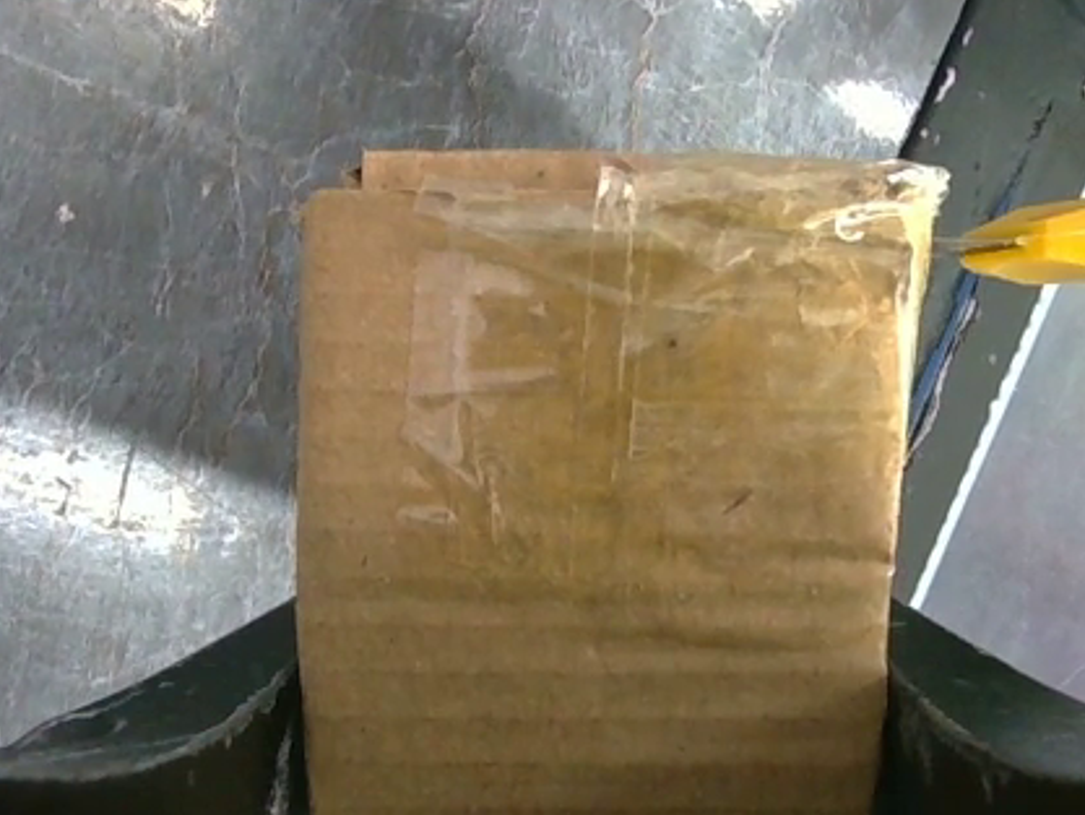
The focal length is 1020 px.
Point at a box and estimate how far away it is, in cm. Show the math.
Position in the image: (604, 384)
Endpoints: (300, 585), (888, 595)
Size in the image = sqrt((888 - 300)^2 + (595 - 585)^2) = 588 px
Physical size: about 4.8 cm
Distance = focal length * physical size / size in the image = 1020 * 4.8 / 588 = 8.3 cm
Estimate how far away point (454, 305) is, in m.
0.083
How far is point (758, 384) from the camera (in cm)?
8.1
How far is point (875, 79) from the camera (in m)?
0.321
